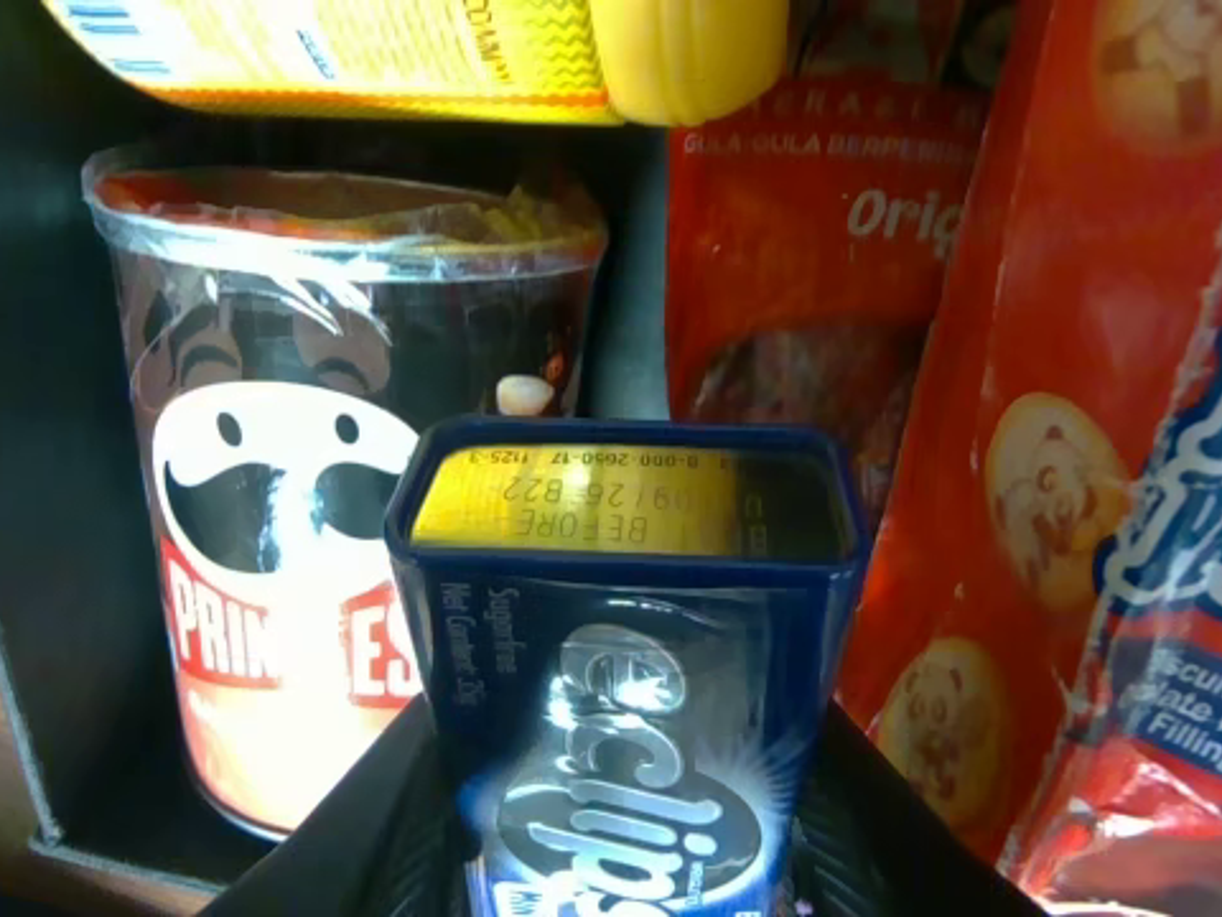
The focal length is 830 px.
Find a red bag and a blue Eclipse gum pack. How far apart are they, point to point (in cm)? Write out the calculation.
Red bag: pixel (1197, 587), depth ≈ 7.1 cm
Blue Eclipse gum pack: pixel (630, 689), depth ≈ 6.9 cm
Offset in the image plane ≈ 5.0 cm
Depth offset = 7.1 − 6.9 = 0.2 cm
Distance = √(offset in the image plane² + depth offset²) = √(5.0² + 0.2²) = 5.0 cm
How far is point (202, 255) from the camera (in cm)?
9.9
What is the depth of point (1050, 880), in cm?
8.6
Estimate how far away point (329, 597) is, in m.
0.117
